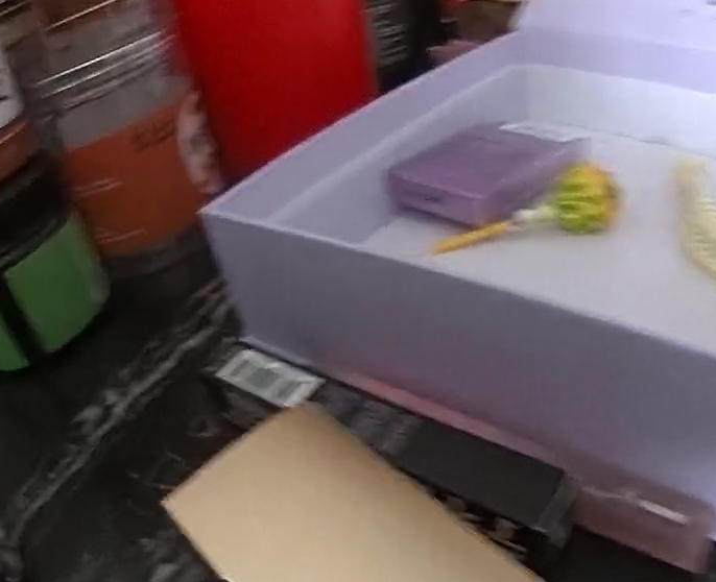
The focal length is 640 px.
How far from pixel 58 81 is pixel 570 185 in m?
0.221

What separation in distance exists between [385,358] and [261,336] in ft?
0.201

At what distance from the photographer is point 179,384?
235 mm

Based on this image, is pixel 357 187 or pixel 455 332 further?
pixel 357 187

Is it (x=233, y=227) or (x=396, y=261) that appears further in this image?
(x=233, y=227)

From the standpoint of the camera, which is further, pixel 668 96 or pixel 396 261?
pixel 668 96

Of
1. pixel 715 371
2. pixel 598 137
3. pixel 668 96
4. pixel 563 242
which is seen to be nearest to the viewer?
pixel 715 371

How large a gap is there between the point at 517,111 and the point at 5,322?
28.3cm

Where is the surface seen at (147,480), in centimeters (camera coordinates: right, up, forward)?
(-7.1, -6.0, 20.0)

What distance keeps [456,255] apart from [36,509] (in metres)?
0.187

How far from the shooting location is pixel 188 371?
0.789ft

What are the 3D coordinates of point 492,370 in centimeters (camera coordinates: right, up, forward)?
(3.4, -2.0, 16.2)

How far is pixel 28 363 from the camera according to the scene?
0.262m

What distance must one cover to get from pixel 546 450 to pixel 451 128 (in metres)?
0.188

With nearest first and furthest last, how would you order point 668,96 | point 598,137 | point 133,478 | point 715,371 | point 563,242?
point 715,371
point 133,478
point 563,242
point 668,96
point 598,137

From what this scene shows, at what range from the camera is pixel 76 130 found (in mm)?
265

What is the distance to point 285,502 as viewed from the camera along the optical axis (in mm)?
133

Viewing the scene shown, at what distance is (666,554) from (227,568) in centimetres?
10.4

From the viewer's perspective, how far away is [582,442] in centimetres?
15.3

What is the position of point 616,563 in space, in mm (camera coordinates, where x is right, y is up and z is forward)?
(64, -67, 141)

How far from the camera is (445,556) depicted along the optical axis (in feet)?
0.375

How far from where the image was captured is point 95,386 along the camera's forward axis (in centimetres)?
24.7

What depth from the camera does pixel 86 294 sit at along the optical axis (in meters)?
0.273
